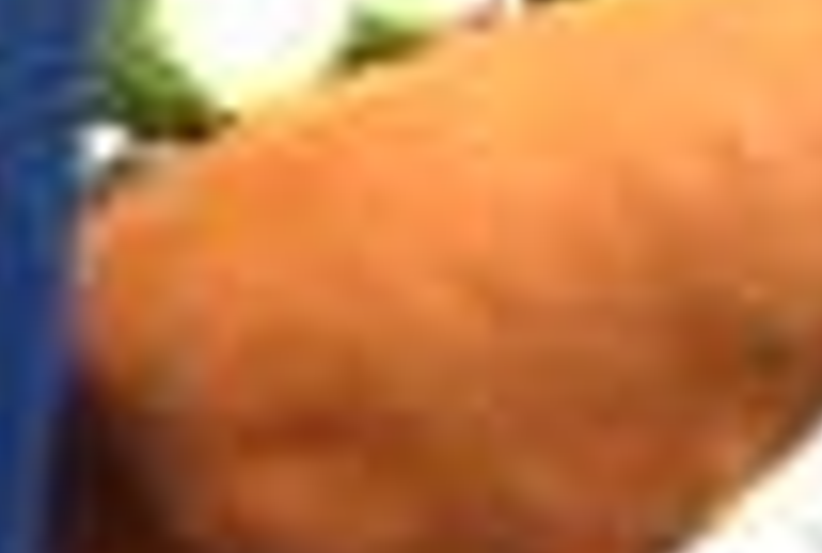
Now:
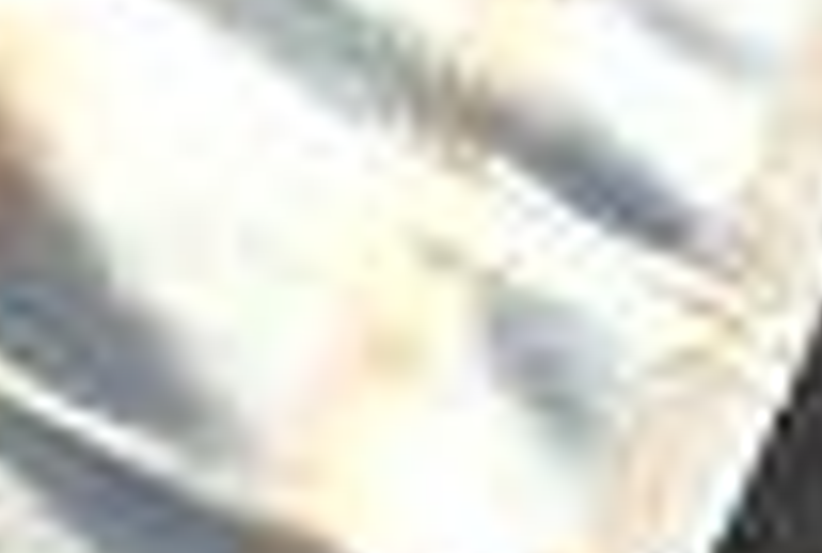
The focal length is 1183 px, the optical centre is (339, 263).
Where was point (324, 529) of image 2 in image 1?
out of view
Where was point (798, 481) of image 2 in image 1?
out of view
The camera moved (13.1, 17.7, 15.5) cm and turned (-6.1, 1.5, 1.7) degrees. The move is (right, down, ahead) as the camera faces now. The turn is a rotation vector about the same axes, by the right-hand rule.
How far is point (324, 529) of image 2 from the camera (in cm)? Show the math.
Match in image 1: out of view, so can't triangulate
Depth: about 17.8 cm
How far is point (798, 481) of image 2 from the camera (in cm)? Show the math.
Match in image 1: out of view, so can't triangulate
Depth: about 133.0 cm
